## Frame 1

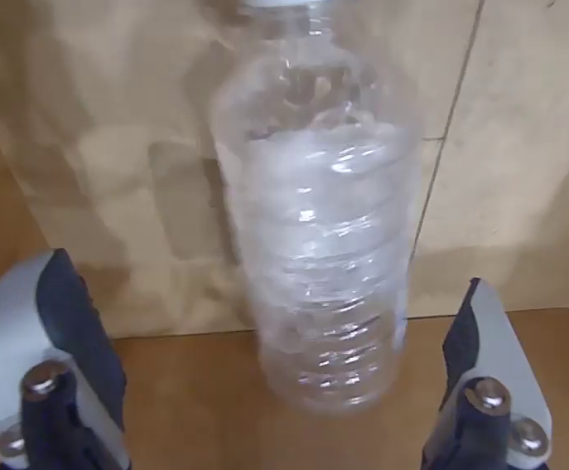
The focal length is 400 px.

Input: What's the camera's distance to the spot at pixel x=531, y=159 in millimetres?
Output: Estimated at 174 mm.
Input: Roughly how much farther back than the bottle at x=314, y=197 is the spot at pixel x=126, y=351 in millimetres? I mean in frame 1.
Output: About 93 mm further away.
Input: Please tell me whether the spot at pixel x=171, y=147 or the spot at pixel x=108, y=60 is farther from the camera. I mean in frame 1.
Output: Probably the spot at pixel x=171, y=147.
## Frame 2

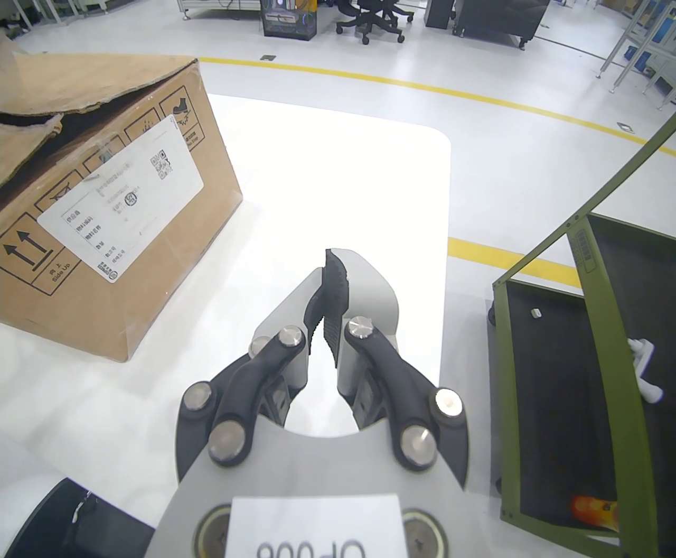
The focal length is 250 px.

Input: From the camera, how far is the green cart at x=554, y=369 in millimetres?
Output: 698 mm.
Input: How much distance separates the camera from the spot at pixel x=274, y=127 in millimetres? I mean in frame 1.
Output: Estimated at 112 mm.
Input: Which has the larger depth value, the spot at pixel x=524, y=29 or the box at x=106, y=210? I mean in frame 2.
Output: That would be the spot at pixel x=524, y=29.
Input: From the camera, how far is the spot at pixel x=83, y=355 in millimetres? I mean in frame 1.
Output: The camera is 95 mm from the spot at pixel x=83, y=355.
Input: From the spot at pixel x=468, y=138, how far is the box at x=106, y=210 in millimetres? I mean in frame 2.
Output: Around 1806 mm, point to point.
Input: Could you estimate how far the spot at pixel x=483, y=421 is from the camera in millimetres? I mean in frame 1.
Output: Somewhere near 78 mm.
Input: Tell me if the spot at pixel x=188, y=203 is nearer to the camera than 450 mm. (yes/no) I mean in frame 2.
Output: yes
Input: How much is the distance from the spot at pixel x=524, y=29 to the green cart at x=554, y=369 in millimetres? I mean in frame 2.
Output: I'd say 3362 mm.
